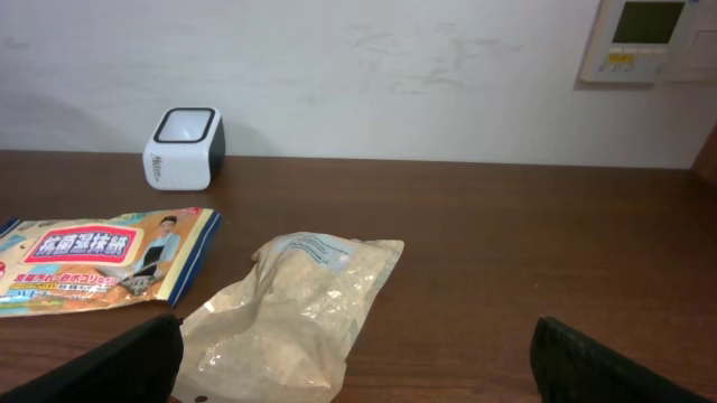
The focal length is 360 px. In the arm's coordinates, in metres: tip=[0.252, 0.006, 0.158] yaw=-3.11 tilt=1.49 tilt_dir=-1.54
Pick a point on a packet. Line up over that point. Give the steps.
Packet: at (81, 264)
Where the gripper would land: below the picture
Gap right in the picture ≈ -0.248 m
Gap up in the picture ≈ 0.190 m
Picture right, in the arm's axes = (cos(yaw), sin(yaw)) = (cos(-3.11), sin(-3.11)) = (-1.000, -0.032)
Picture up, in the arm's axes = (-sin(yaw), cos(yaw)) = (0.032, -1.000)
Move = gap right × picture right + gap up × picture up = -0.248 × (-1.000, -0.032) + 0.190 × (0.032, -1.000) = (0.254, -0.182) m
Goal = tip + move = (0.252, 0.006) + (0.254, -0.182) = (0.506, -0.176) m
Length of the move = √(0.254² + (-0.182)²) = 0.312 m
Lined up to begin with (within 0.02 m)? 0.312 ≥ 0.02, so no
